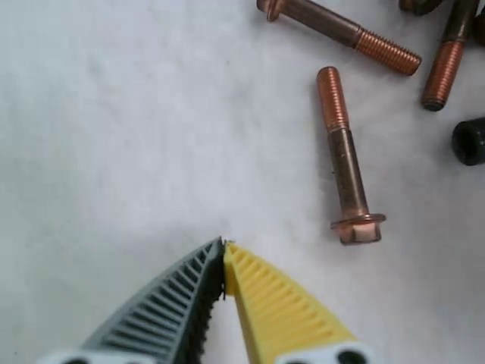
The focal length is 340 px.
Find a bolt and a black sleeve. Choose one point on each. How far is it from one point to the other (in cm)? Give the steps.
Bolt: pixel (447, 53), depth ≈ 15.0 cm
Black sleeve: pixel (471, 140), depth ≈ 14.1 cm
Gap across the image ≈ 4.0 cm
Depth gap = 15.0 - 14.1 = 0.9 cm
Straight-line distance = √(gap across the image² + depth gap²) = √(4.0² + 0.9²) = 4.1 cm
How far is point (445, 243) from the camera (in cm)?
14.4
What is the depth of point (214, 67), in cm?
17.0
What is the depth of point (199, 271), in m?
0.12
